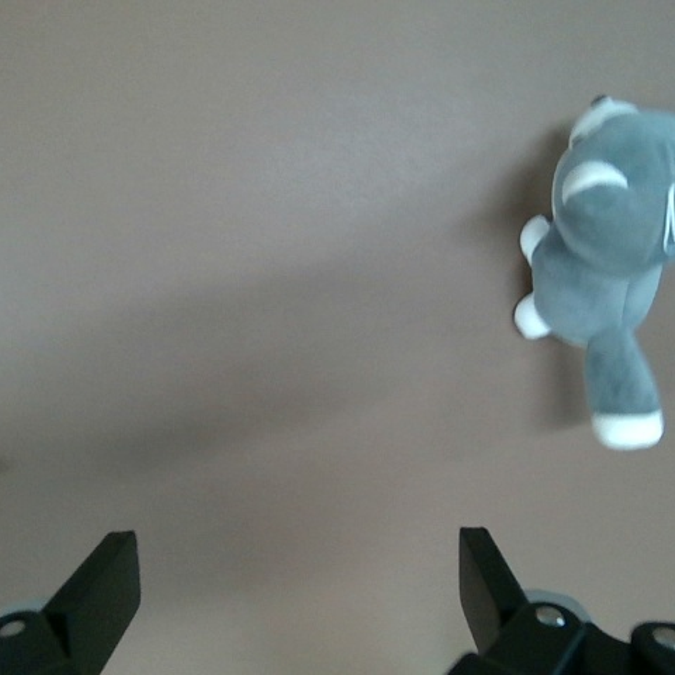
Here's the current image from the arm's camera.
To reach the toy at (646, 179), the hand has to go right.
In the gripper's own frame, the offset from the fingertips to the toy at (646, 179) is 0.219 m right, 0.143 m up and 0.209 m forward.
